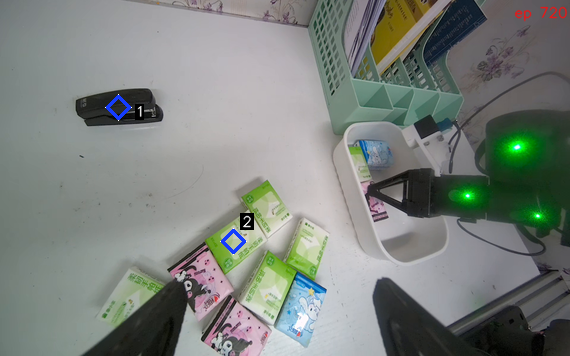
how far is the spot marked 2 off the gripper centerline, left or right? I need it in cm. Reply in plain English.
Just about 6.7 centimeters to the left.

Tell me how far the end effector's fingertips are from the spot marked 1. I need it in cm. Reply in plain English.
Around 34.8 centimeters, I'd say.

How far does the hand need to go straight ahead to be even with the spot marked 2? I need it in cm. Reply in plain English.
Approx. 15.2 centimeters.

